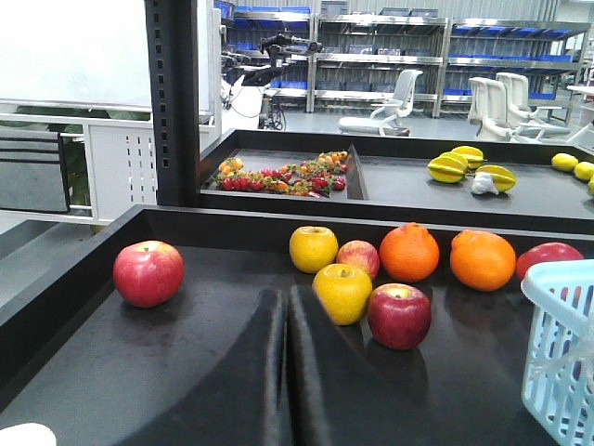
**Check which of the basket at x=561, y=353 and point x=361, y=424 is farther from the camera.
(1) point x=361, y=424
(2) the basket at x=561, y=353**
2

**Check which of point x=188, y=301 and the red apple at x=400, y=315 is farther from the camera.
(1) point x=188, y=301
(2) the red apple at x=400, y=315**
1

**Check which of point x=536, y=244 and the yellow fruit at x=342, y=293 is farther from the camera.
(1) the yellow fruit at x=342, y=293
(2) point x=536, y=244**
2

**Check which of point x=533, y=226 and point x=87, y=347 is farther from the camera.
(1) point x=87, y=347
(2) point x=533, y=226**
2

